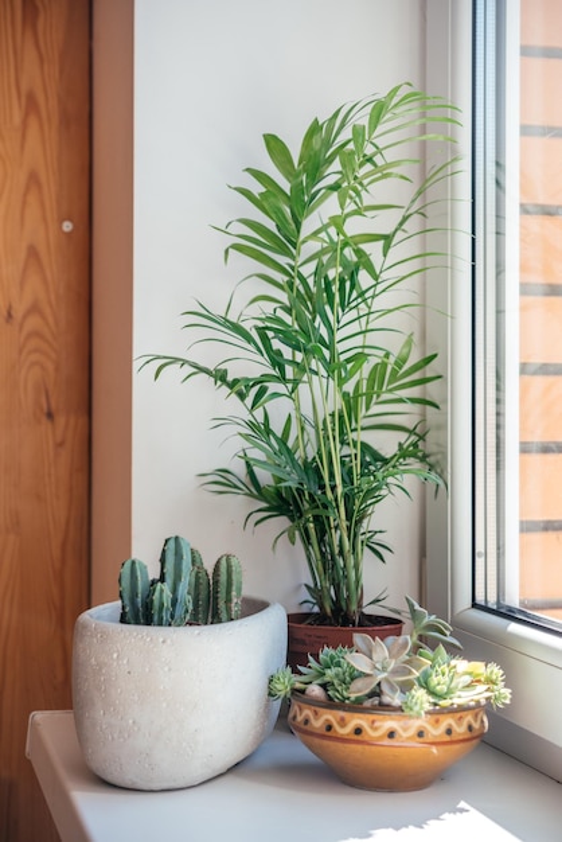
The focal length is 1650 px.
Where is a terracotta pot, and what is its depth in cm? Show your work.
Pixel: (386, 741)
Endpoints: (293, 732), (475, 745)
Size in pixels = sqrt((475 - 293)**2 + (745 - 732)**2) = 182 px
True size ~ 15.0 cm
Depth = focal length * true size / size in pixels = 1650 * 15.0 / 182 = 136.0 cm
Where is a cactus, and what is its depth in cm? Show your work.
Pixel: (180, 588)
Endpoints: (120, 592), (241, 585)
Size in pixels = sqrt((241 - 120)**2 + (592 - 585)**2) = 121 px
True size ~ 10.5 cm
Depth = focal length * true size / size in pixels = 1650 * 10.5 / 121 = 143.2 cm
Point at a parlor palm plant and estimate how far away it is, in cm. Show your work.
Pixel: (330, 335)
Endpoints: (317, 614), (358, 101)
Size in pixels = sqrt((358 - 317)**2 + (614 - 101)**2) = 515 px
True size ~ 51.0 cm
Depth = focal length * true size / size in pixels = 1650 * 51.0 / 515 = 163.4 cm
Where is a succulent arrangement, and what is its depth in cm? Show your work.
Pixel: (395, 673)
Endpoints: (272, 675), (500, 670)
Size in pixels = sqrt((500 - 272)**2 + (675 - 670)**2) = 228 px
True size ~ 19.3 cm
Depth = focal length * true size / size in pixels = 1650 * 19.3 / 228 = 139.7 cm
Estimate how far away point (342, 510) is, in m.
1.56
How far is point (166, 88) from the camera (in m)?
1.70
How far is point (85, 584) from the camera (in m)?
2.02
